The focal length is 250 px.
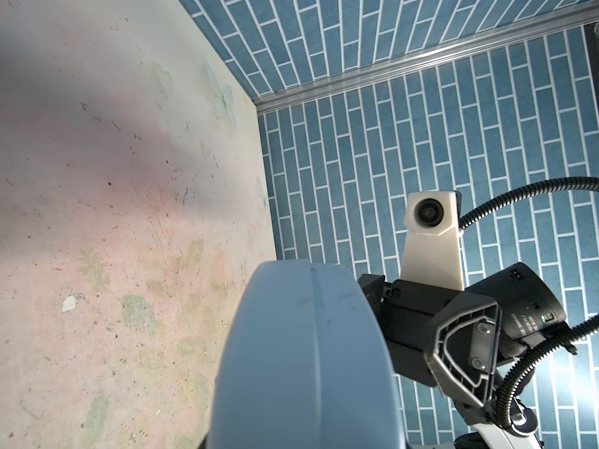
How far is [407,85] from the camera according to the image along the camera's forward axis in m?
0.68

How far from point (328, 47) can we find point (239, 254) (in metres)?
0.48

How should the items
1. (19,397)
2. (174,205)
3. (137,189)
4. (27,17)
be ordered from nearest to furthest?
(19,397) → (27,17) → (137,189) → (174,205)

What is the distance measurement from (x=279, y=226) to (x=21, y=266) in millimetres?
601

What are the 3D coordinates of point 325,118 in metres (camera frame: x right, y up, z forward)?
(0.074, 0.275, 0.723)

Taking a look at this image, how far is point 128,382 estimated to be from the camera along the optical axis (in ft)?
0.73

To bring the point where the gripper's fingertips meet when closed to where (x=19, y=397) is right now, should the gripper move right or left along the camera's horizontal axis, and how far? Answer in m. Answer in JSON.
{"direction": "left", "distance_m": 0.175}

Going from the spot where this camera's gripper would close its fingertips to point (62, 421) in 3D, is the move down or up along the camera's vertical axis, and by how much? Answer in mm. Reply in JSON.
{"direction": "down", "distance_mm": 73}

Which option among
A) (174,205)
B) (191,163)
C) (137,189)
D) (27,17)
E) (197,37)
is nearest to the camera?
(27,17)

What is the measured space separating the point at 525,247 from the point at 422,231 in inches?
24.75

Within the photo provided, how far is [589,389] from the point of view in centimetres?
57.2

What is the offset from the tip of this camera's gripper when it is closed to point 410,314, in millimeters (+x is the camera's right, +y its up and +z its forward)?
(84, -9, 97)

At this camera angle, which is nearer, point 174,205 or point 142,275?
point 142,275

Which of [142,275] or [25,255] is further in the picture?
[142,275]

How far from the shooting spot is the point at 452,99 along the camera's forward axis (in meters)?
0.65

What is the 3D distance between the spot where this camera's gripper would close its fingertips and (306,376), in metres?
0.03

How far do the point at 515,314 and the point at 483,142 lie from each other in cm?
56.2

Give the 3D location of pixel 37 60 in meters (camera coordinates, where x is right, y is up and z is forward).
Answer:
(-0.196, 0.116, 0.199)

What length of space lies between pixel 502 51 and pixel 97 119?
32.96 inches

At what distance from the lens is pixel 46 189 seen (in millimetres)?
187

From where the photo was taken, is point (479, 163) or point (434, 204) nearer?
point (434, 204)

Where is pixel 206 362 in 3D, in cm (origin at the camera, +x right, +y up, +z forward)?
(-12.6, -17.6, 33.3)

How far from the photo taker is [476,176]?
63.7cm

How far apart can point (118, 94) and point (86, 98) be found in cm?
4.0

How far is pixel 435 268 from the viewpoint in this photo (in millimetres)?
191

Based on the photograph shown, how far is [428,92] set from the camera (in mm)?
664

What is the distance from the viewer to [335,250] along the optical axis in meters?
0.72
